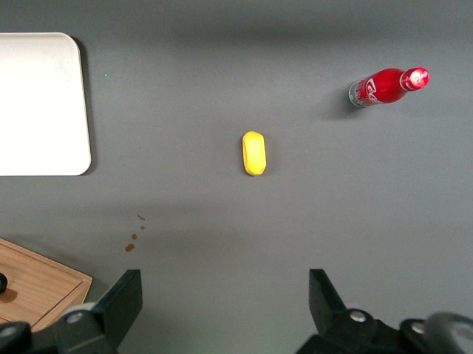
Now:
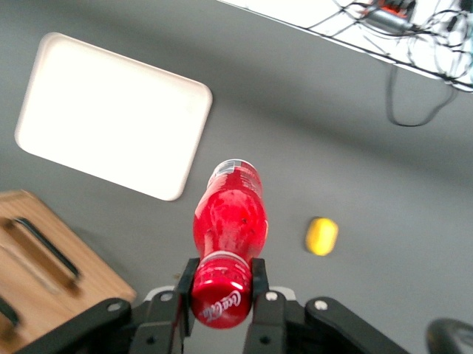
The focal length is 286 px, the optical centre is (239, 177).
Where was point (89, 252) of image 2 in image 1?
[26, 253]
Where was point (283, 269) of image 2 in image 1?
[228, 202]
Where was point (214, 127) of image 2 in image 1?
[95, 76]
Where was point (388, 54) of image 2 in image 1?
out of view
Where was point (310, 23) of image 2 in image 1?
out of view
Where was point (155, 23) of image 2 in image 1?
out of view
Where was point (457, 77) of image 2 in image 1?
out of view
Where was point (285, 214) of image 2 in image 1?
[207, 143]
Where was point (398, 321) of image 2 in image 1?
[370, 213]
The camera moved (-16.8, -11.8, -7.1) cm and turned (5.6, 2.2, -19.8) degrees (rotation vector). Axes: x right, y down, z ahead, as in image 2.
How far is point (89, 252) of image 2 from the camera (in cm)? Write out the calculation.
Match in image 1: (26, 253)
Lens distortion: small
With the camera's turn undone = (26, 253) rotated by (-5.6, -2.2, 19.8) degrees = (-15, 202)
Shift in x = -15 − 89 = -104 px
Pixels from centre = -15 − 239 = -254 px
Depth = (focal length × move right − pixels from centre × move ahead) / shift = (286 × (-16.8) − (-254) × (-7.1)) / (-104) = (-4804.8 − 1803.4) / (-104) = -6608.2 / (-104) = 63.5 cm
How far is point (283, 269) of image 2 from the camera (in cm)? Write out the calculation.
Match in image 1: (228, 202)
Lens distortion: small
With the camera's turn undone = (228, 202) rotated by (-5.6, -2.2, 19.8) degrees = (204, 223)
Shift in x = 204 − 283 = -79 px
Pixels from centre = 204 − 239 = -35 px
Depth = (focal length × move right − pixels from centre × move ahead) / shift = (286 × (-16.8) − (-35) × (-7.1)) / (-79) = (-4804.8 − 248.5) / (-79) = -5053.3 / (-79) = 64.0 cm
